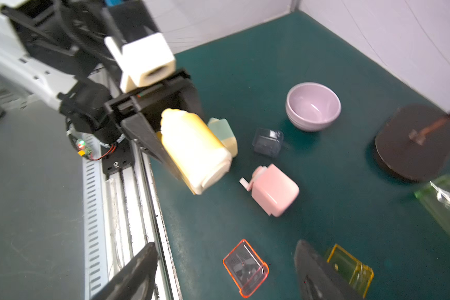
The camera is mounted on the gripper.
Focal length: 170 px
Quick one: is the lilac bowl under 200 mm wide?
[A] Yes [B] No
[A] Yes
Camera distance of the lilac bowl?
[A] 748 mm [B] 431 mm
[B] 431 mm
